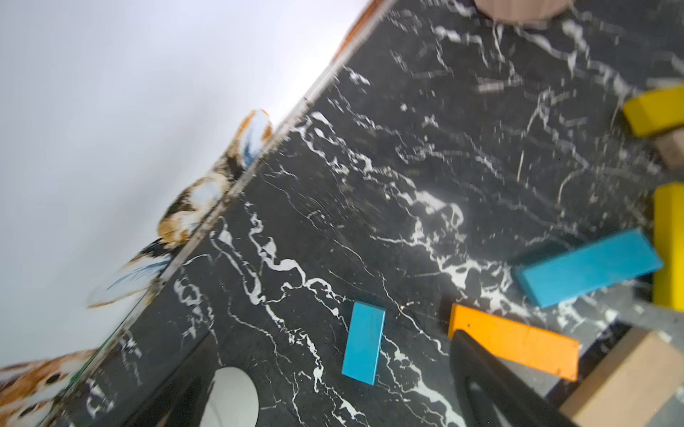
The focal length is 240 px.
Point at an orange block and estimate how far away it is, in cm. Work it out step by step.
Position in the image: (533, 347)
Endpoints: (509, 359), (520, 323)
Size in the image = √((520 − 509)² + (359 − 323)²) = 38 px
Physical size ≈ 2.9 cm
Depth = focal length × physical size ÷ size in the image = 240 × 2.9 ÷ 38 = 18.3 cm
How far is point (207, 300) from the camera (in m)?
0.277
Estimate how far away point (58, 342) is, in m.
0.269
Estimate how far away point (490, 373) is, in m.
0.075
